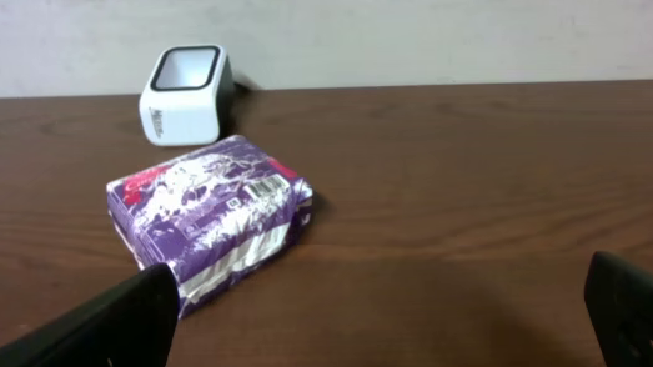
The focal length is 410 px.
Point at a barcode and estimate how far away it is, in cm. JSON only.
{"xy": [272, 182], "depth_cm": 31.2}
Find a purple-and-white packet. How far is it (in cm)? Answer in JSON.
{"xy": [209, 211], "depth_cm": 28.1}
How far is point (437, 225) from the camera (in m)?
0.35
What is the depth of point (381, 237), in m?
0.34
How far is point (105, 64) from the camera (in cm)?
59.2
